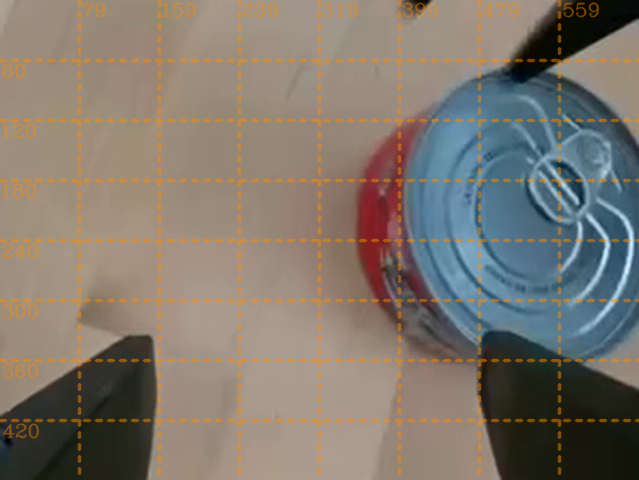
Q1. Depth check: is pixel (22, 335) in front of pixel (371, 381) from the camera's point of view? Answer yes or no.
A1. yes

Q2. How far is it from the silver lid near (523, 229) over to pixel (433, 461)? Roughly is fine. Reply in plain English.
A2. Straight-line distance, the silver lid near (523, 229) to pixel (433, 461): 76 millimeters.

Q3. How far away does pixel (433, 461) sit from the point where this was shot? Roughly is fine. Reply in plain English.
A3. From the lens, pixel (433, 461) is about 211 millimeters away.

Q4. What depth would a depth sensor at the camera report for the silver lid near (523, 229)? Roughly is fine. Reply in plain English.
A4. The silver lid near (523, 229) has a depth from the camera of 184 millimeters.

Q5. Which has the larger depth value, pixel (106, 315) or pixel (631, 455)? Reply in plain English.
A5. Checking pixel (106, 315) against pixel (631, 455), the farther from the camera turns out to be pixel (106, 315).

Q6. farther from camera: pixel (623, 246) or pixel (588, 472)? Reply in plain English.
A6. Between pixel (623, 246) and pixel (588, 472), the one lying at greater depth is pixel (623, 246).

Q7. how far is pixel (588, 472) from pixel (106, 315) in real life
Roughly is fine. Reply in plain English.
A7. The estimated distance from pixel (588, 472) to pixel (106, 315) is 134 millimeters.

